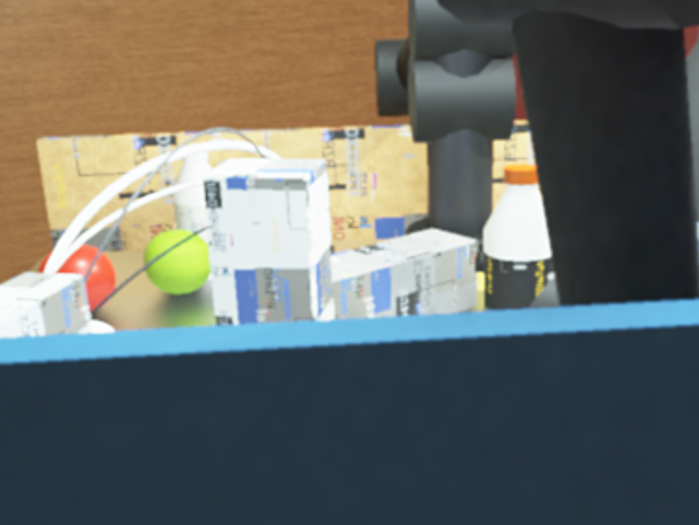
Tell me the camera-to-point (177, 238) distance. 102.6 cm
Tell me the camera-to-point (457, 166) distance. 109.3 cm
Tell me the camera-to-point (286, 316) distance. 66.1 cm
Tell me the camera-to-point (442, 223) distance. 112.2 cm
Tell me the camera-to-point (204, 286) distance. 107.5 cm
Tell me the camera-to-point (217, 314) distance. 67.1 cm
